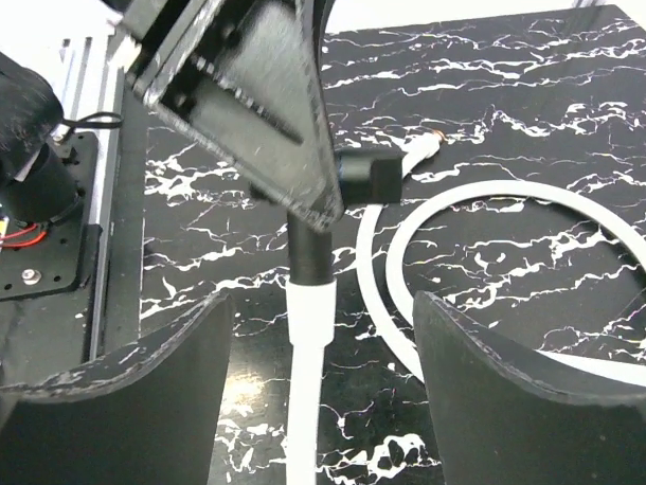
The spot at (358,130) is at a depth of 0.48 m.
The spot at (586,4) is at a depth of 0.65 m.
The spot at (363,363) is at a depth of 0.33 m.
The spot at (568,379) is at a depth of 0.07 m.
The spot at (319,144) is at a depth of 0.16 m.
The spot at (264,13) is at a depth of 0.15 m.
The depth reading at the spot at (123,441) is 0.07 m.
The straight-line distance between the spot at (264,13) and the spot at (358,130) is 0.33 m.
